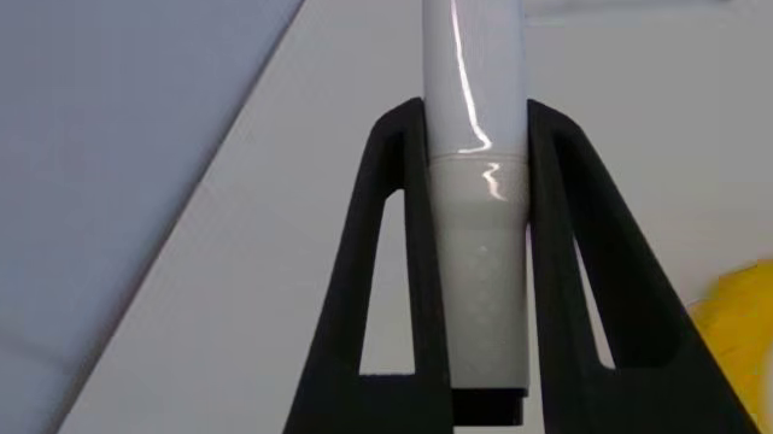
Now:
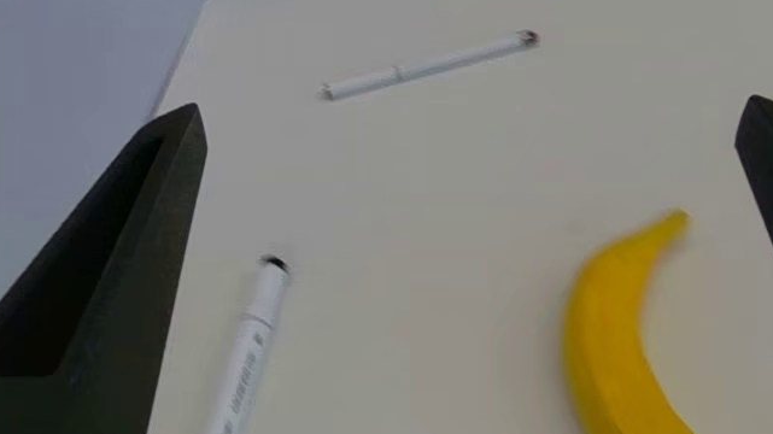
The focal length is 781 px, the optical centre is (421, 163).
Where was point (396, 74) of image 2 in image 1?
[571, 1]
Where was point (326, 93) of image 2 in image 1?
hidden
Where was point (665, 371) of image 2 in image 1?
out of view
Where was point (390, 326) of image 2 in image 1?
hidden
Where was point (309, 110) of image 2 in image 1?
hidden
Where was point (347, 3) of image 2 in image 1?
out of view
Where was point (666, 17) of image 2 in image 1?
out of view
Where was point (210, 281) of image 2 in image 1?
[338, 185]
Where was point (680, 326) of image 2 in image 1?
out of view
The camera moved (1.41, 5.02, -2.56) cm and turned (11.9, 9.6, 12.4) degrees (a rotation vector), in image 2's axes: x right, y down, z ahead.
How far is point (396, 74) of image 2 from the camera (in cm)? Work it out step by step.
Same point in image 1: (571, 1)
Lens distortion: small
Corrected for the turn = (571, 1) rotated by (-11.9, -9.6, -12.4) degrees = (417, 152)
Parallax in y = 152 - 74 = 78 px
Pixels from centre = 152 - 163 = -11 px
Depth = (focal length * move down - pixels from centre * move ahead) / parallax = (781 * 5.02 - (-11) * (-2.56)) / 78 = (3920.62 - 28.16) / 78 = 3892.46 / 78 = 49.9 cm
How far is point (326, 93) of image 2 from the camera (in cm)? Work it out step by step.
Same point in image 1: hidden, so can't triangulate
Estimated depth: about 50.6 cm
